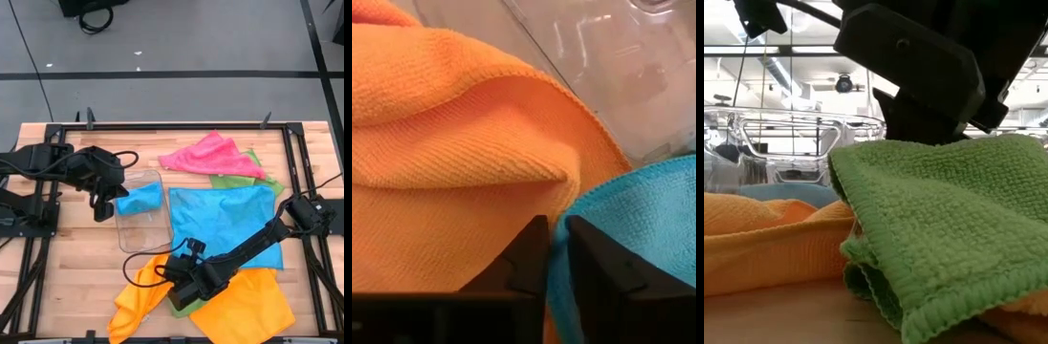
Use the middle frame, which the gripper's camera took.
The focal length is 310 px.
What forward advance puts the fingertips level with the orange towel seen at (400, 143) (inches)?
The along-axis distance from the fingertips to the orange towel seen at (400, 143) works out to 0.8in.
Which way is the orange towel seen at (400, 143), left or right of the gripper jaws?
With the gripper as reference, the orange towel seen at (400, 143) sits to the left.
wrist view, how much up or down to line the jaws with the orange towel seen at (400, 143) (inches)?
The gripper's vertical error to the orange towel seen at (400, 143), expressed in its own frame, is 1.0in up.
